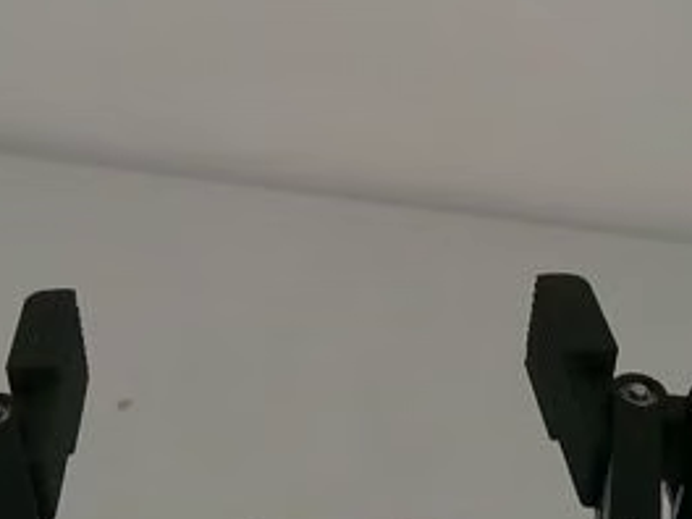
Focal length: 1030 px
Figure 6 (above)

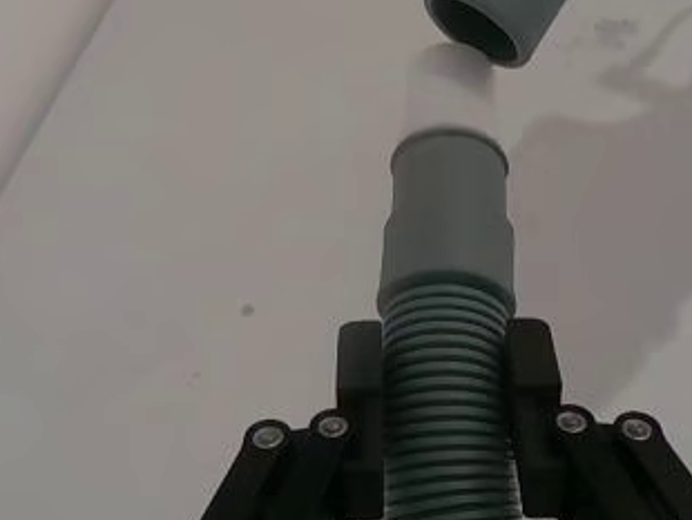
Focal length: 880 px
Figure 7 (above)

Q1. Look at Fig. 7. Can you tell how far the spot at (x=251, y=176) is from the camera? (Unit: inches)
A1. 14.9

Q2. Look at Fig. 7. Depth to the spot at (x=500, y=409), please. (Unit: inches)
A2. 5.9

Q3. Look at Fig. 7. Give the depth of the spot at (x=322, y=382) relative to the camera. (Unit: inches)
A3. 11.7

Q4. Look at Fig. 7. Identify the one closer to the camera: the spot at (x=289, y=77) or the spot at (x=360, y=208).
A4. spot at (x=360, y=208)

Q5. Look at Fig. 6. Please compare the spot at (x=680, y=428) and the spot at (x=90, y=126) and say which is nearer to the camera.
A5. spot at (x=680, y=428)

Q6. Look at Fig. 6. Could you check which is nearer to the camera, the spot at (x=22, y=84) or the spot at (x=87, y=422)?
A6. spot at (x=87, y=422)

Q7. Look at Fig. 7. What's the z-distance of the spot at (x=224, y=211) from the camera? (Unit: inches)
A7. 14.5

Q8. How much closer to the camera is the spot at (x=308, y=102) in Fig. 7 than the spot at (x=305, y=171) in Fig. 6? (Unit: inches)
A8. 2.8

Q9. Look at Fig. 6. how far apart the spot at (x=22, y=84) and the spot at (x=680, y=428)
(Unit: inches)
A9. 15.7

